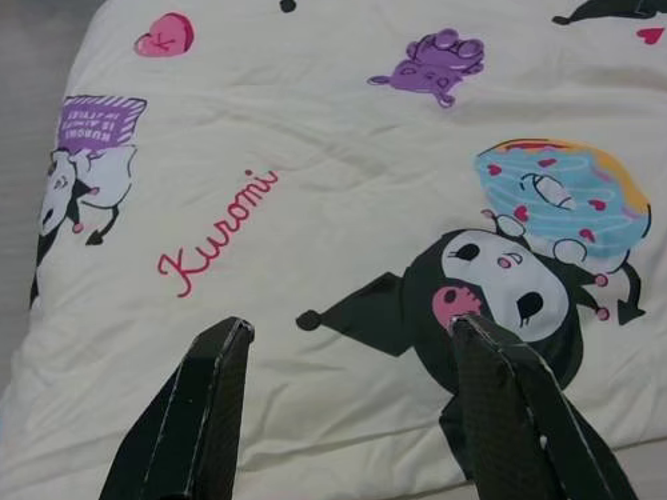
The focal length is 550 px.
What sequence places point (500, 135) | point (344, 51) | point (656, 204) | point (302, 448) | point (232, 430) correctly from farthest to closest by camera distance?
point (344, 51) > point (500, 135) > point (656, 204) > point (302, 448) > point (232, 430)

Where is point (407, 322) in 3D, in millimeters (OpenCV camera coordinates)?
(54, 53, 397)

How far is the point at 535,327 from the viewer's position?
1.327 ft

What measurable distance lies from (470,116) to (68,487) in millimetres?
443

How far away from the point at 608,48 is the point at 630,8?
0.202 feet

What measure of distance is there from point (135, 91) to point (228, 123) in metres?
0.119

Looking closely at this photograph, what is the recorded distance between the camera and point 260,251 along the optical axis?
444 millimetres

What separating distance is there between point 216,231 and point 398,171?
0.164m

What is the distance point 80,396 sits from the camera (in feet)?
1.288

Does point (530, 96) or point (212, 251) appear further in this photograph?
point (530, 96)

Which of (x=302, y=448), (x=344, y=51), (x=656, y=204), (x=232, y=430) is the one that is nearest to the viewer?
(x=232, y=430)

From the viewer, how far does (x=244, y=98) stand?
548 mm

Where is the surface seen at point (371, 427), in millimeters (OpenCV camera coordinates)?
(26, 123, 373)

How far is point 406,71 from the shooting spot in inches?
21.69

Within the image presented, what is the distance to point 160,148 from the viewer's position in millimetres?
520

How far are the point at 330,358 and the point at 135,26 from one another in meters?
0.463

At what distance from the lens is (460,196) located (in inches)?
17.99

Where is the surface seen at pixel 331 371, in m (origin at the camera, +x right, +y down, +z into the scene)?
(-0.002, 0.086, 0.380)

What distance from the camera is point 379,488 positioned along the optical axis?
363 millimetres

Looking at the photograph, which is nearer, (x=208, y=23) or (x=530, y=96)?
(x=530, y=96)

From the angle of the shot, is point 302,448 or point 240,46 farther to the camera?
point 240,46

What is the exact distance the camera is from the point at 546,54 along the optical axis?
1.787 ft

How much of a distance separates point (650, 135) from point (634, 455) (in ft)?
0.878
